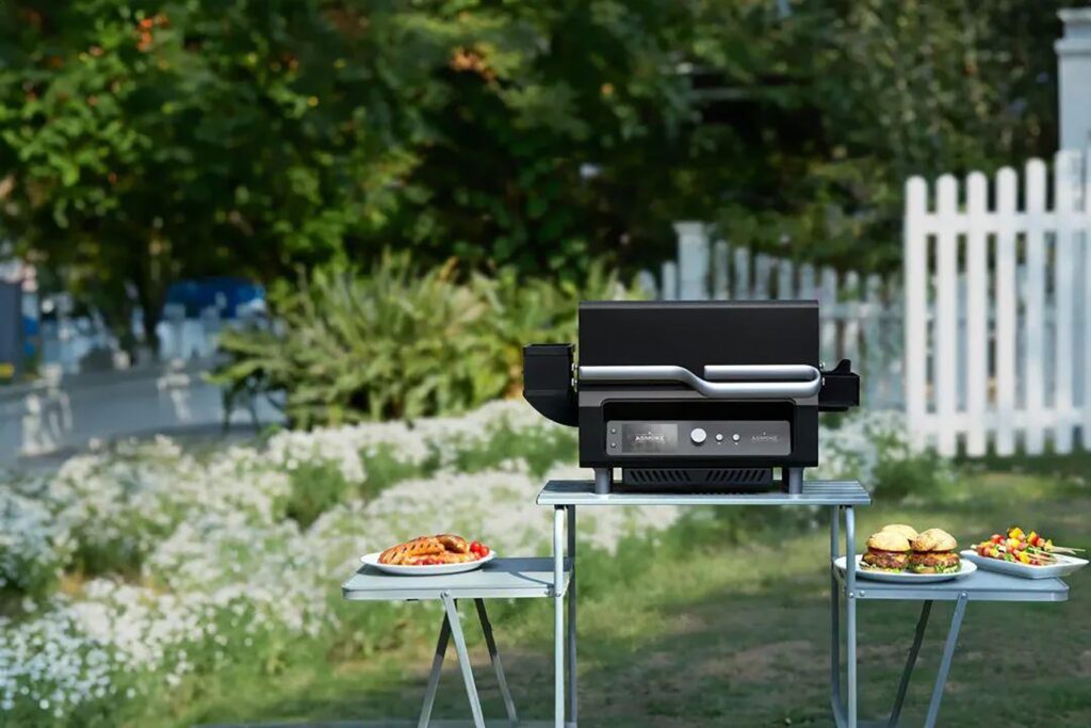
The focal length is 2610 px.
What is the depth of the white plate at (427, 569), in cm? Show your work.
Edge pixels: (359, 561), (493, 558)
Physical size ≈ 35.2 cm
Size in the image = sqrt((493 - 359)^2 + (561 - 558)^2) = 134 px
Distance from the camera = focal length * physical size / size in the image = 2610 * 35.2 / 134 = 685.6 cm
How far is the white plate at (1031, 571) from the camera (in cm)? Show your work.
Edge pixels: (961, 556), (1088, 562)
Physical size ≈ 32.7 cm
Size in the image = sqrt((1088 - 961)^2 + (562 - 556)^2) = 127 px
Distance from the camera = focal length * physical size / size in the image = 2610 * 32.7 / 127 = 672.0 cm
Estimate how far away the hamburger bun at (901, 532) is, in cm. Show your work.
Edge pixels: (883, 526), (918, 537)
Physical size ≈ 9.4 cm
Size in the image = sqrt((918 - 883)^2 + (537 - 526)^2) = 37 px
Distance from the camera = focal length * physical size / size in the image = 2610 * 9.4 / 37 = 663.1 cm
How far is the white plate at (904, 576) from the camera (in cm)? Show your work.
Edge pixels: (833, 567), (975, 572)
Physical size ≈ 35.9 cm
Size in the image = sqrt((975 - 833)^2 + (572 - 567)^2) = 142 px
Distance from the camera = focal length * physical size / size in the image = 2610 * 35.9 / 142 = 659.9 cm
